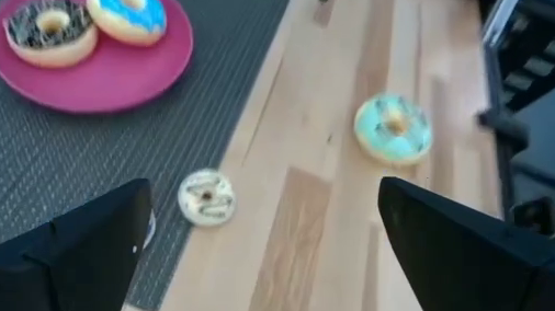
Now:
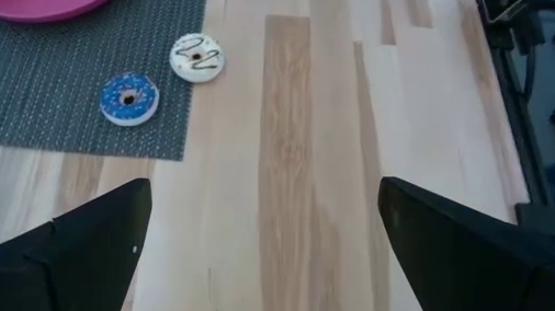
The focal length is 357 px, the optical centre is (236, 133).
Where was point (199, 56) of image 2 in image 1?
[209, 196]
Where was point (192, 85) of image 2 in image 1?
[192, 227]
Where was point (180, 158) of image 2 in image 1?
out of view
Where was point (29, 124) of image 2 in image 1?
[5, 219]
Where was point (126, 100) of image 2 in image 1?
hidden
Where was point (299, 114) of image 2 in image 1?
[297, 294]
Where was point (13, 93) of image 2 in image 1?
[3, 177]
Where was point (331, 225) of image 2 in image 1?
out of view
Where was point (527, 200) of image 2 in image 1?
out of view
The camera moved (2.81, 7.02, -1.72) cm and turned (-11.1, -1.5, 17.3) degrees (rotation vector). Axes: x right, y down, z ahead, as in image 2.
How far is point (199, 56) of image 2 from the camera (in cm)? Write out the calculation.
Match in image 1: (209, 196)
Lens distortion: small
Without the rotation = (209, 196) rotated by (11.1, 1.5, -17.3) degrees = (228, 131)
Parallax in y = 131 - 56 = 75 px
Pixels from centre = 131 - 133 = -2 px
Depth = (focal length * move down - pixels from centre * move ahead) / parallax = (357 * 7.02 - (-2) * (-1.72)) / 75 = (2506.14 - 3.44) / 75 = 2502.7 / 75 = 33.4 cm
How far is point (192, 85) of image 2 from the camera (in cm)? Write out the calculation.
Match in image 1: (192, 227)
Lens distortion: small
Without the rotation = (192, 227) rotated by (11.1, 1.5, -17.3) degrees = (221, 164)
Parallax in y = 164 - 85 = 79 px
Pixels from centre = 164 - 133 = 31 px
Depth = (focal length * move down - pixels from centre * move ahead) / parallax = (357 * 7.02 - 31 * (-1.72)) / 79 = (2506.14 - (-53.32)) / 79 = 2559.46 / 79 = 32.4 cm
